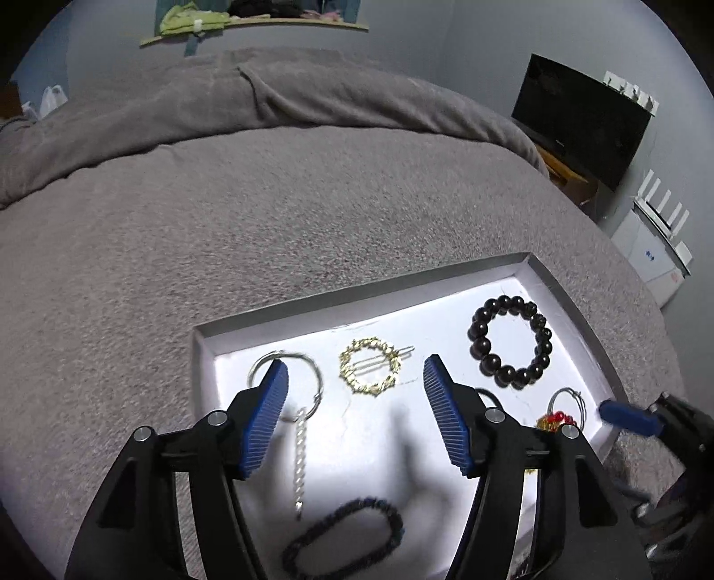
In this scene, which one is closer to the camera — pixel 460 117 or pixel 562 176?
pixel 460 117

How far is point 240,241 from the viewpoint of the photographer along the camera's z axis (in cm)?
23.4

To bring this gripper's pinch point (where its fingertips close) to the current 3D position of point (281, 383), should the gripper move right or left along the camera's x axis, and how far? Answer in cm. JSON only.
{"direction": "left", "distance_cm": 3.2}

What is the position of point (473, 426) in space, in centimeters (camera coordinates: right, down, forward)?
(3.5, 4.0, 7.1)

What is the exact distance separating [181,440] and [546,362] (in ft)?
0.79

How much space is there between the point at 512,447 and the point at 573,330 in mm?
212

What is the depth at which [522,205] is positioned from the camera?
0.37 m

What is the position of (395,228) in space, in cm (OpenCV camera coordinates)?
(3.9, -6.8, 27.5)

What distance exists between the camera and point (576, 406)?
0.546 feet

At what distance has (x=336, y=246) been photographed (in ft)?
0.80

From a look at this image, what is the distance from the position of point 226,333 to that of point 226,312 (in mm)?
39

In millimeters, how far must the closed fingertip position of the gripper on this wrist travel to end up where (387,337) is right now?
66

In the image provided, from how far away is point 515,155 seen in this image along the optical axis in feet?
1.82

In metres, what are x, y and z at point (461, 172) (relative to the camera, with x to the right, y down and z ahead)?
(0.174, -0.203, 0.402)

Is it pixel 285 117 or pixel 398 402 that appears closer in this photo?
pixel 398 402

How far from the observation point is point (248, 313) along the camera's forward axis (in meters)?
0.15

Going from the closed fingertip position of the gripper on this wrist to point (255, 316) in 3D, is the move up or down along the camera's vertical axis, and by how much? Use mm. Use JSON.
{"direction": "up", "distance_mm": 22}

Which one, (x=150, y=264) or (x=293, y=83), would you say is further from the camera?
(x=293, y=83)

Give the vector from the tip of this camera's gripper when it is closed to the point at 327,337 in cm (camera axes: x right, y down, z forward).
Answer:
(-2.0, -0.6, 5.6)

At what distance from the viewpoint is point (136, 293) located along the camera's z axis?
184 millimetres

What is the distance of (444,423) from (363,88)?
22.92 inches

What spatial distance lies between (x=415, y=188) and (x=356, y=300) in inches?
8.92

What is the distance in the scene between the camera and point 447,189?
35.4 cm

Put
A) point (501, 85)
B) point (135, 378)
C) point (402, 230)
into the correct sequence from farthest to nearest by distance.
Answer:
point (501, 85), point (402, 230), point (135, 378)

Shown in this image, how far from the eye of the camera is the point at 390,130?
48.5cm

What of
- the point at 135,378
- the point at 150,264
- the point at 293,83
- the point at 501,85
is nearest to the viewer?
the point at 135,378

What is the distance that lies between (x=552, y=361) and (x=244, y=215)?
327 millimetres
